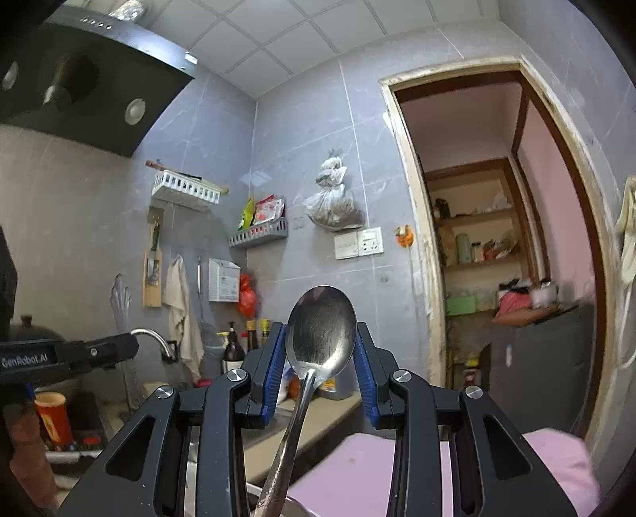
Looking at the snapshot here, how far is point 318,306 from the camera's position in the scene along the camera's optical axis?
11.4cm

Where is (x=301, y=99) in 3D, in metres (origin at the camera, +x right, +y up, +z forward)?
(-0.074, 0.862, 1.061)

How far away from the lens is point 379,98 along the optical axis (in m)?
0.830

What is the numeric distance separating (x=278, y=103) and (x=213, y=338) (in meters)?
1.248

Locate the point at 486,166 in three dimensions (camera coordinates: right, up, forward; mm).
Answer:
(1455, 845, 1579)

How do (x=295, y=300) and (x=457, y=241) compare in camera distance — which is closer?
(x=295, y=300)

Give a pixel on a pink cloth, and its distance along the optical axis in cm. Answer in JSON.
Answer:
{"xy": [370, 461], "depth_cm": 32.8}

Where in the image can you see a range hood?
[79, 79]

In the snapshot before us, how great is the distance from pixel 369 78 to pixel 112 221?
3.891 ft

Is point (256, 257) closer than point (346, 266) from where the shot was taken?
No

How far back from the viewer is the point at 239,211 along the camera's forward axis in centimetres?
109.5

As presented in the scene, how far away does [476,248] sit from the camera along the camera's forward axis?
5.449 ft

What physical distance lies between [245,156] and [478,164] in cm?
183.0

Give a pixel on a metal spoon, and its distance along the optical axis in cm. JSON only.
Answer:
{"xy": [321, 332], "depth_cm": 10.9}

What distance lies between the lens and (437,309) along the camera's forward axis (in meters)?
0.668

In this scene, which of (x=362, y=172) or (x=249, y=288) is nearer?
(x=362, y=172)

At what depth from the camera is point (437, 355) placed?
64.5cm

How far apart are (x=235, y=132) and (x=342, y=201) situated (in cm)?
78.2

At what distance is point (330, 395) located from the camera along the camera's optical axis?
27.14 inches

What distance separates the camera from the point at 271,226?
2.947 feet
